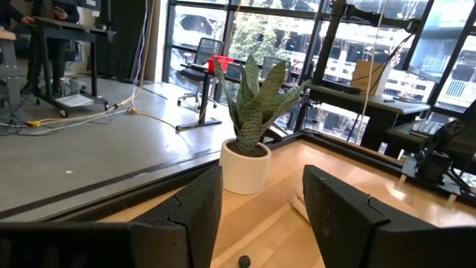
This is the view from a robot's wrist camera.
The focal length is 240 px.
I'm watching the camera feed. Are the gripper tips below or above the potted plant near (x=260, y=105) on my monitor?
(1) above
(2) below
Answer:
2
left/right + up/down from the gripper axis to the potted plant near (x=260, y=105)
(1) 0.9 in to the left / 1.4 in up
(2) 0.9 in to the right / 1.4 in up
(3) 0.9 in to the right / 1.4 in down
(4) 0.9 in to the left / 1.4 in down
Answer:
3
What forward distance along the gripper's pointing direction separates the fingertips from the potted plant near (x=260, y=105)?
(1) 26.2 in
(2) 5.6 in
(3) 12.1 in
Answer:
3
